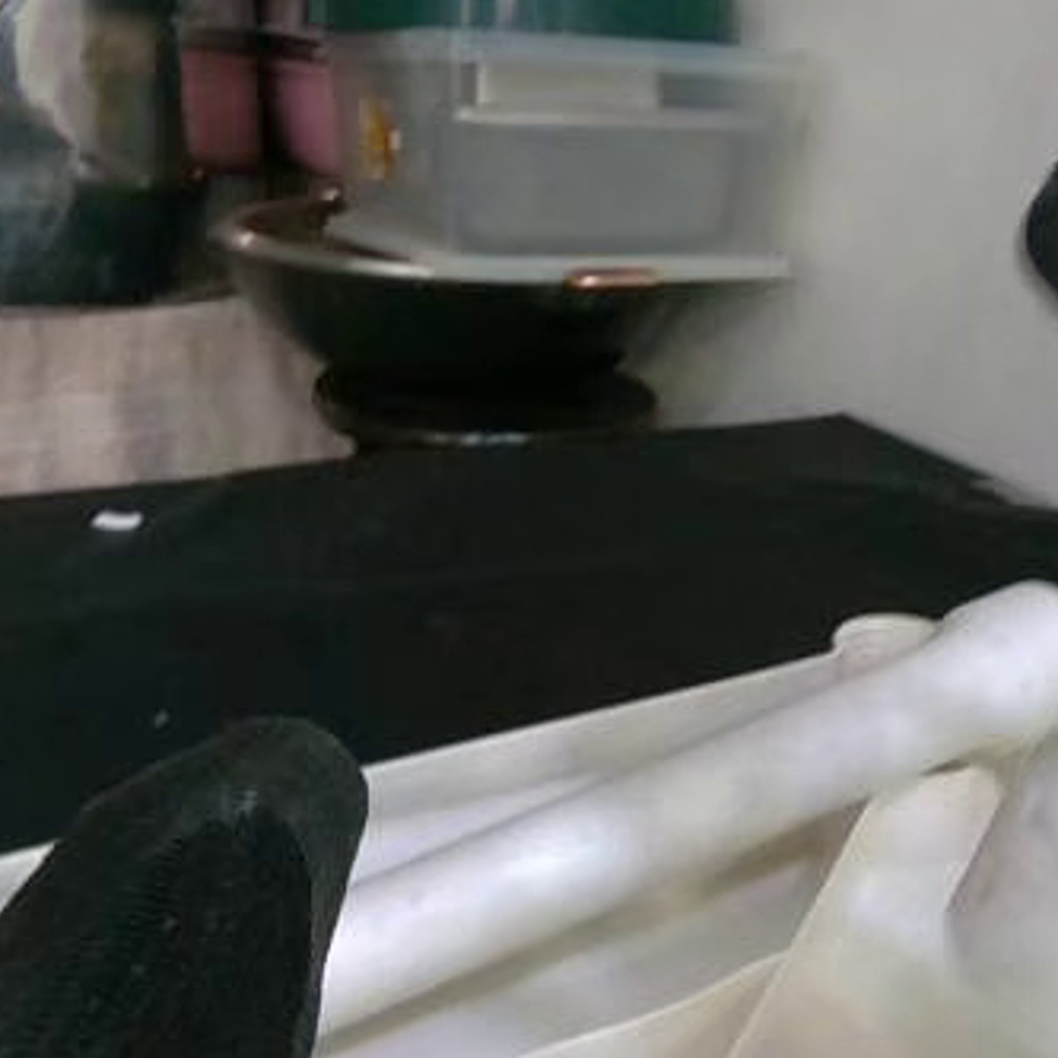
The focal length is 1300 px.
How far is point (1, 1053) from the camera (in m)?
0.061
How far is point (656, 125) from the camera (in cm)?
80.4
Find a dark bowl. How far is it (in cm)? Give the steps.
Position in the image: (379, 319)
Opposite edges: (229, 264), (619, 353)
Size in pixels = sqrt((619 - 229)^2 + (353 - 264)^2) = 400 px
Actual size: about 25.6 cm
Depth = focal length * actual size / size in pixels = 1300 * 25.6 / 400 = 83.2 cm
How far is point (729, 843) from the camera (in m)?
0.318
